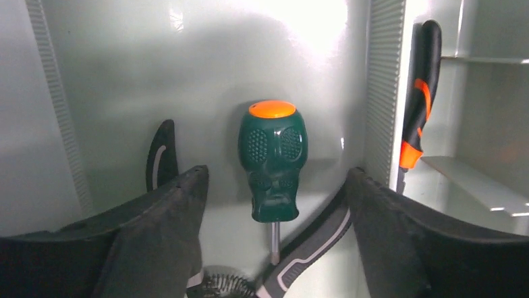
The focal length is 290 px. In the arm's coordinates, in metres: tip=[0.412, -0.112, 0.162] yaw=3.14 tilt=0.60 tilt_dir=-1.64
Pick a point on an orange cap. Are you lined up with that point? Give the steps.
Orange cap: at (270, 109)
Going straight down, the gripper lands at: (276, 173)
Error right in the image ≈ -0.002 m
Error up in the image ≈ 0.034 m
Image right, in the arm's axes = (cos(yaw), sin(yaw)) = (cos(3.14), sin(3.14)) = (-1.000, 0.002)
Image up, in the arm's axes = (-sin(yaw), cos(yaw)) = (-0.002, -1.000)
Move = error right × image right + error up × image up = -0.002 × (-1.000, 0.002) + 0.034 × (-0.002, -1.000) = (0.002, -0.034) m
Goal = tip + move = (0.412, -0.112) + (0.002, -0.034) = (0.414, -0.146) m
Distance to move = √(0.002² + (-0.034)²) = 0.034 m
Lined up (within 0.02 m)? 0.034 ≥ 0.02, so no
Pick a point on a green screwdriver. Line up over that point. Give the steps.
Green screwdriver: at (272, 137)
Going straight down, the gripper lands at: (276, 173)
Error right in the image ≈ -0.001 m
Error up in the image ≈ 0.023 m
Image right, in the arm's axes = (cos(yaw), sin(yaw)) = (cos(3.14), sin(3.14)) = (-1.000, 0.002)
Image up, in the arm's axes = (-sin(yaw), cos(yaw)) = (-0.002, -1.000)
Move = error right × image right + error up × image up = -0.001 × (-1.000, 0.002) + 0.023 × (-0.002, -1.000) = (0.001, -0.023) m
Goal = tip + move = (0.412, -0.112) + (0.001, -0.023) = (0.413, -0.135) m
Distance to move = √(0.001² + (-0.023)²) = 0.023 m
Lined up before the move (within 0.02 m)? 0.023 ≥ 0.02, so no
